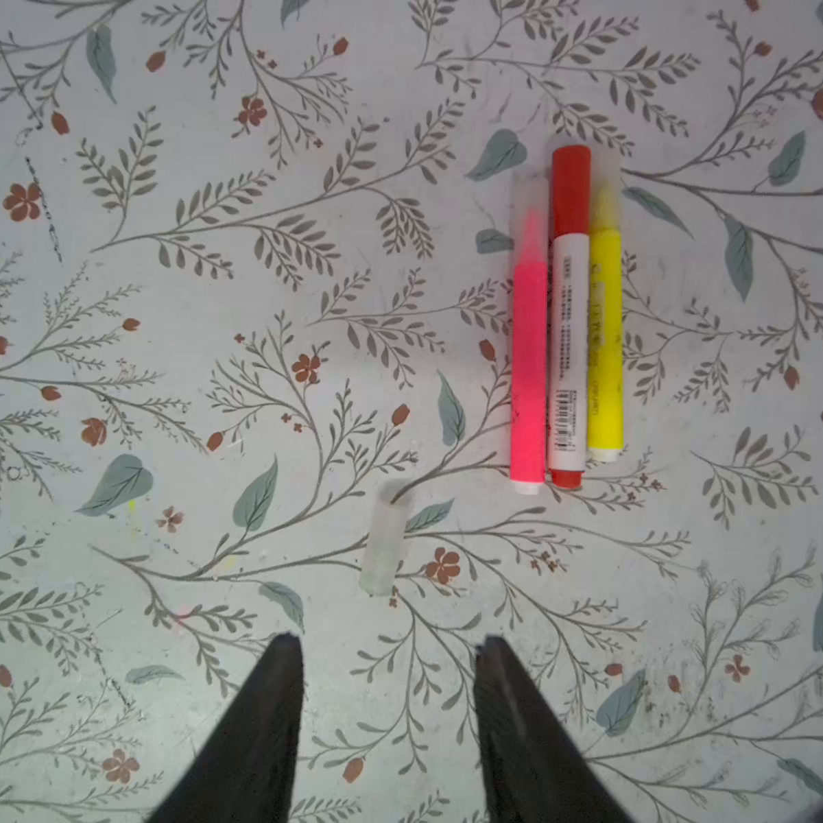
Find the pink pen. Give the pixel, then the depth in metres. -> column 529, row 357, 0.21 m
